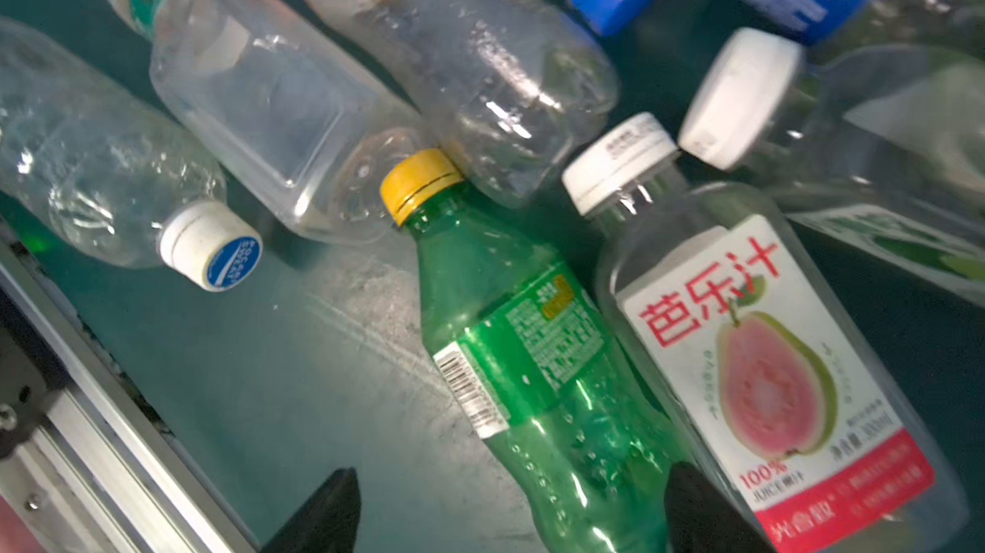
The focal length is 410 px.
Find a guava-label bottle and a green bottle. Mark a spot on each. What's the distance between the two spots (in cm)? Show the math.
Guava-label bottle: at (755, 373), depth ≈ 13.1 cm
Green bottle: at (546, 373), depth ≈ 13.0 cm
Difference across the image ≈ 6.7 cm
Depth difference = 13.1 − 13.0 = 0.1 cm
Straight-line distance = √(difference across the image² + depth difference²) = √(6.7² + 0.1²) = 6.7 cm
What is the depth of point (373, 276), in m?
0.20
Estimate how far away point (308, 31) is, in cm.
15.0
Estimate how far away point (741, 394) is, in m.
0.13
